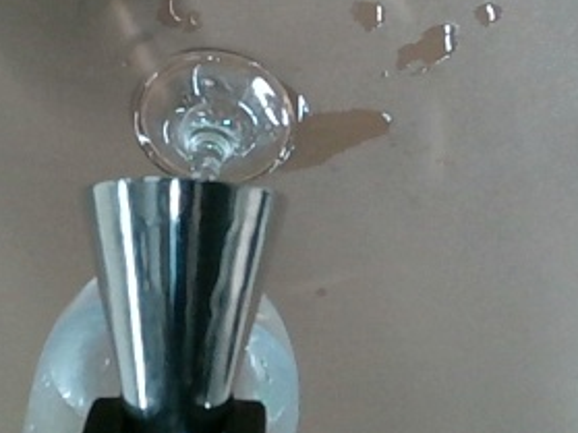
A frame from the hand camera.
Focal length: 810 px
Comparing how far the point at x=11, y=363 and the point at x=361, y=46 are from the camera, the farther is the point at x=11, y=363.
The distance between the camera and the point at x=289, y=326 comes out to 426 mm.
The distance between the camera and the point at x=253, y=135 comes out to 344 mm.
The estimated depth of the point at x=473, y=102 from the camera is 334 mm.
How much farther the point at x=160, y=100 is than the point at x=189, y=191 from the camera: 196 mm.
